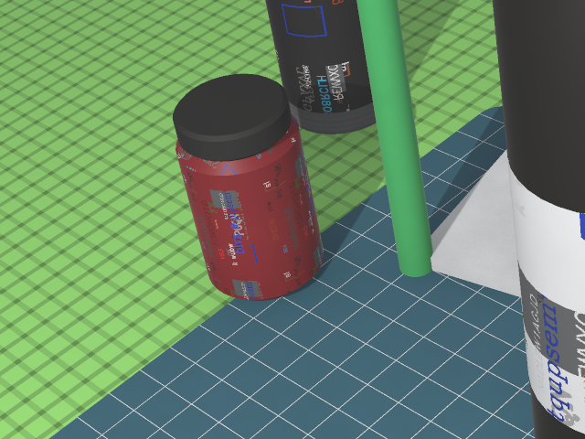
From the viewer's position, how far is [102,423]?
2.333 feet

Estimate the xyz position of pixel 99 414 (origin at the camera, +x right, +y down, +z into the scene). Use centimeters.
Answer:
(-9.3, 9.4, 71.6)

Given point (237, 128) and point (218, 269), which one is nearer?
point (237, 128)

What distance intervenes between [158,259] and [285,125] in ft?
0.439

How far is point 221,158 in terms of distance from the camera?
704 millimetres

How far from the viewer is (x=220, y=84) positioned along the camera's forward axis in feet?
2.405

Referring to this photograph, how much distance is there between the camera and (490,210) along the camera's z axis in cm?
77.6

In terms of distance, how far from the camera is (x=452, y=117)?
2.836 ft

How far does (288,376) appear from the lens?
0.715 m

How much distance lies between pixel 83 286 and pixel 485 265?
0.215 metres

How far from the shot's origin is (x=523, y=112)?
523 mm

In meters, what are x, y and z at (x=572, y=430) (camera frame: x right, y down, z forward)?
(0.114, 0.085, 0.606)

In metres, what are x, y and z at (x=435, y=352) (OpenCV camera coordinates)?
(0.068, 0.063, 0.711)

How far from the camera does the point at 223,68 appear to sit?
0.950 meters

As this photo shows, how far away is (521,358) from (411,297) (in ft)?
0.234

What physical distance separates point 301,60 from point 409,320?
0.187 m

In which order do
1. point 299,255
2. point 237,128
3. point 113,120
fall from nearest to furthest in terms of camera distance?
point 237,128 → point 299,255 → point 113,120

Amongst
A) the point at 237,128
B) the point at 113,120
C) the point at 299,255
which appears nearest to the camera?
the point at 237,128

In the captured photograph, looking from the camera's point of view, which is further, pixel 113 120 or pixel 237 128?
pixel 113 120

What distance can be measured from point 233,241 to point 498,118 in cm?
20.2

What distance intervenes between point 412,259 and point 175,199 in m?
0.162

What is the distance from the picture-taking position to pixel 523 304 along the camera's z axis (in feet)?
1.968
